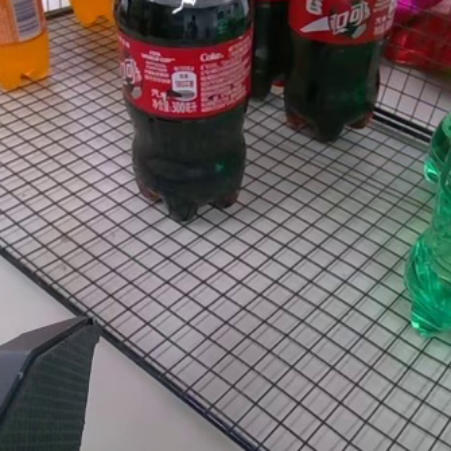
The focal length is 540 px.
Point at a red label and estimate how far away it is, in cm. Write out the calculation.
Position in the image: (171, 82)
Edges: (122, 76), (250, 73)
Span in pixels = √((250 - 122)² + (76 - 73)²) = 128 px
Actual span ≈ 6.0 cm
Depth = focal length × actual span / span in pixels = 540 × 6.0 / 128 = 25.3 cm
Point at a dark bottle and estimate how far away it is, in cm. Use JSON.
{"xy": [183, 30], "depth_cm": 22.3}
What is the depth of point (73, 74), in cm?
41.2
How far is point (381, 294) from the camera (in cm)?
27.8
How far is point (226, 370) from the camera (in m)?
0.239
